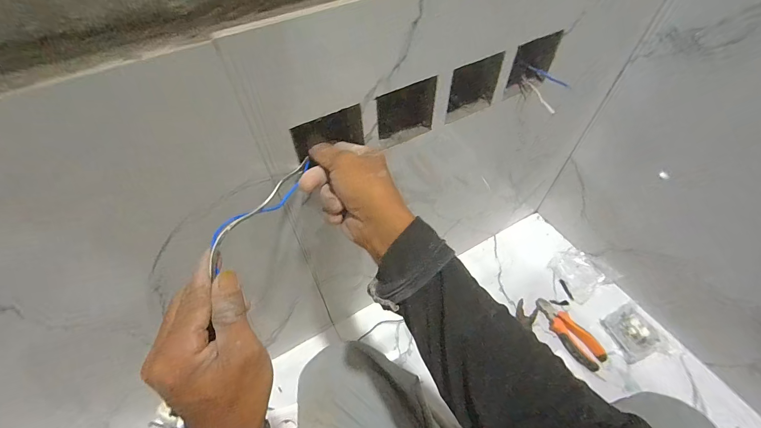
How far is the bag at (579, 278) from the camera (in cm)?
74.2
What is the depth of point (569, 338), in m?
0.66
